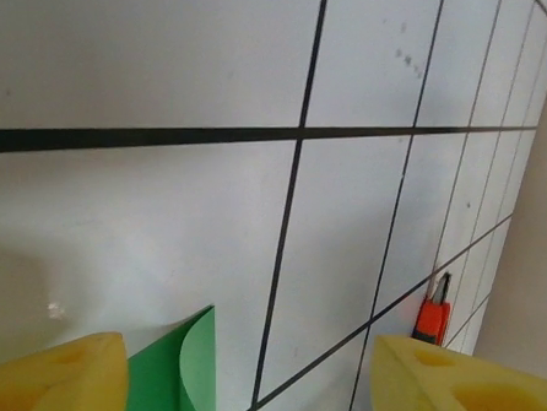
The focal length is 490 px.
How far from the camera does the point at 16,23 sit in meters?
0.072

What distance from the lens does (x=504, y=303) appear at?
25.29 inches

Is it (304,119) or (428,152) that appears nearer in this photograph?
(304,119)

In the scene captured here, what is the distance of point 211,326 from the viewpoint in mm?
140

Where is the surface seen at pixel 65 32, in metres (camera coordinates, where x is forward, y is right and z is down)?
(0.079, -0.036, -0.030)

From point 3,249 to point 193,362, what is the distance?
69 mm

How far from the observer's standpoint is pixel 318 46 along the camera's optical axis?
0.145 meters

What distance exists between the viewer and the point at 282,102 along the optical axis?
138 millimetres

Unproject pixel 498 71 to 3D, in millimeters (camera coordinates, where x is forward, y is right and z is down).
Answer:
(339, 155, -92)

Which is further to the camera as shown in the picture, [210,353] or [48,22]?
[210,353]

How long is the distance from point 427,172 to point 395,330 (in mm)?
101

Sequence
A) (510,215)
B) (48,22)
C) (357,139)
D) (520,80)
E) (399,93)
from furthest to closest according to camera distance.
1. (510,215)
2. (520,80)
3. (399,93)
4. (357,139)
5. (48,22)

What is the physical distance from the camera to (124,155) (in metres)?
0.098

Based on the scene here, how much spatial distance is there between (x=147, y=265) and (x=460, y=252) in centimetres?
33.9

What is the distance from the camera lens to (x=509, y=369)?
3.08 inches

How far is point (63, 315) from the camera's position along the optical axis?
0.096 meters

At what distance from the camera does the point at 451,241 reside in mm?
360

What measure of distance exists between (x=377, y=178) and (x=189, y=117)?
0.121 meters

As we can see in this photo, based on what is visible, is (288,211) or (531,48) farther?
(531,48)

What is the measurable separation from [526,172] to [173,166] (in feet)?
1.967

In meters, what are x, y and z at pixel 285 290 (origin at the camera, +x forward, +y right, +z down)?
(0.172, 0.004, 0.029)

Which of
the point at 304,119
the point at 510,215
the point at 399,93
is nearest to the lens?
the point at 304,119

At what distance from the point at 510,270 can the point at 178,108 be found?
624 millimetres
